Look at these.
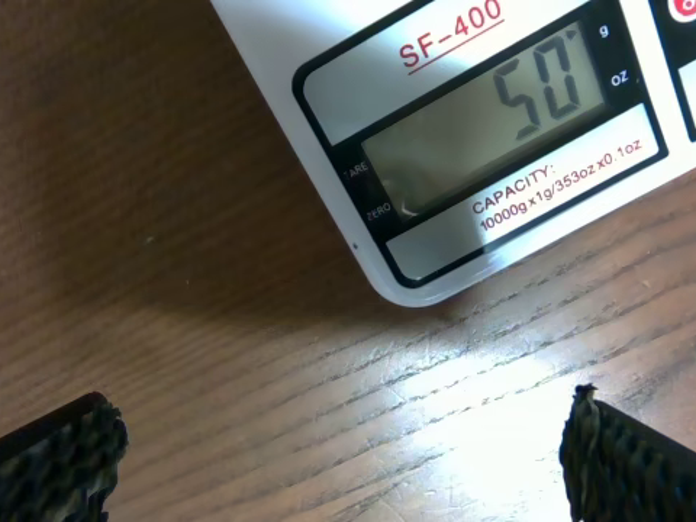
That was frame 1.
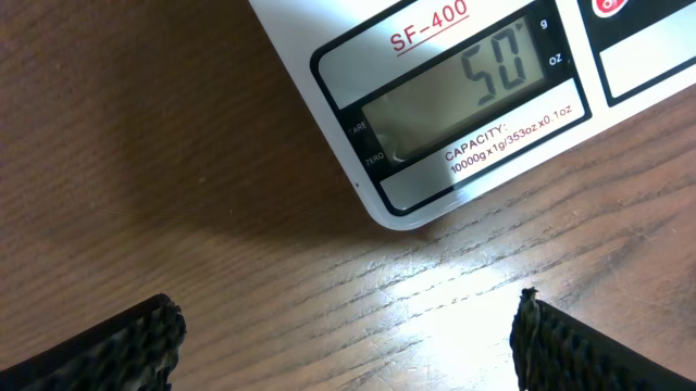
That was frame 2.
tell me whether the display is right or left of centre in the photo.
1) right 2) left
1)
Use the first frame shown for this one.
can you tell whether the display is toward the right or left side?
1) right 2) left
1)
